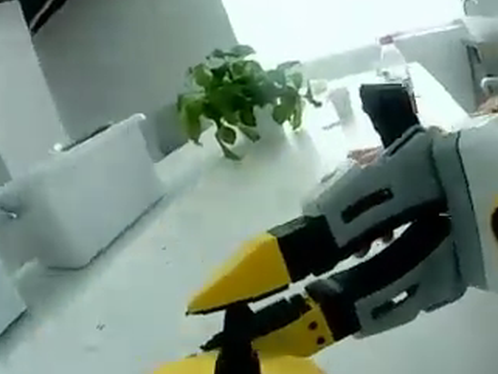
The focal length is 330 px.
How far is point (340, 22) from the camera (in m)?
2.082
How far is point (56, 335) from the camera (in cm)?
44.2
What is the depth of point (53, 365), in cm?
37.3
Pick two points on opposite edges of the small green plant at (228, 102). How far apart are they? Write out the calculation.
Physical span: about 38.2 cm
Edge pixels: (183, 126), (295, 69)
Apparent span = sqrt((295 - 183)^2 + (126 - 69)^2) = 126 px
